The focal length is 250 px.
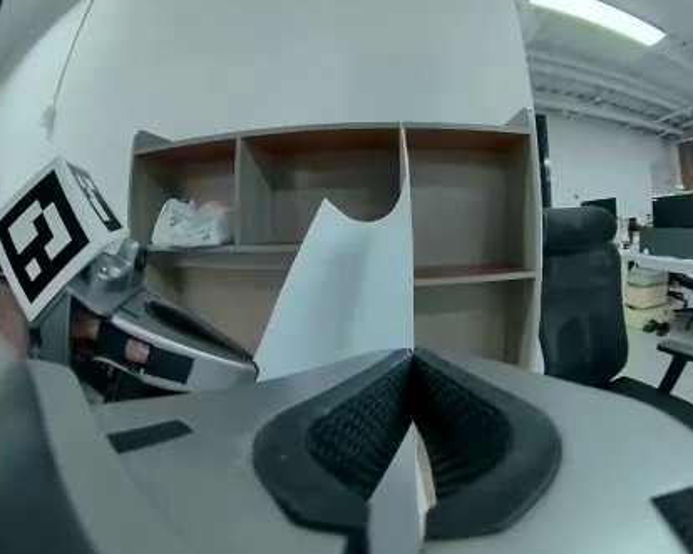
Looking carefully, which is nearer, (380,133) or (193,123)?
(380,133)

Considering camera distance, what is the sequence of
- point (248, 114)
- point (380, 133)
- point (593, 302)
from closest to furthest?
point (380, 133)
point (248, 114)
point (593, 302)

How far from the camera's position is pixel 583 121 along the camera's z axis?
1.96 metres

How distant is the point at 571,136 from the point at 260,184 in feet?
12.14

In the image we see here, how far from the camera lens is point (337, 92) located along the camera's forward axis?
1.642 feet

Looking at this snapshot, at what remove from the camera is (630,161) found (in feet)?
6.16

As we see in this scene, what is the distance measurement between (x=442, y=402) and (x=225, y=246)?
482 mm

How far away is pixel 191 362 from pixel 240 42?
2.619ft

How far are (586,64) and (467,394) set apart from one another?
3297mm

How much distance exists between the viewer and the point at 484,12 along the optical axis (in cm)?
37.4

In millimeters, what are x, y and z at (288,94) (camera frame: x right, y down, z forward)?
(-162, -426, 524)

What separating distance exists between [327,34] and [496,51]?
0.44 metres

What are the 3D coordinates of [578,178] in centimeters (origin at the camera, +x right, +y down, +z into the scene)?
(287.8, -116.3, 214.8)

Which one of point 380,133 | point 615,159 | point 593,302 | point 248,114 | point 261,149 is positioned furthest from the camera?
point 615,159

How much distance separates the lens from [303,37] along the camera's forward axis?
1.592 ft

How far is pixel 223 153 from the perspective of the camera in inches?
20.48

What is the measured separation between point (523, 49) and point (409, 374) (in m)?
0.80

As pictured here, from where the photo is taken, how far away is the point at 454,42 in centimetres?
41.5

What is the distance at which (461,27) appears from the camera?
1.315 feet

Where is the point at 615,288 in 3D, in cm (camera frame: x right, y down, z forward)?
(97.3, 9.7, 61.7)

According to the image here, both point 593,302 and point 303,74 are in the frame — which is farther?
point 593,302

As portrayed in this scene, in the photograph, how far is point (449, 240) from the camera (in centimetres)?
52.1
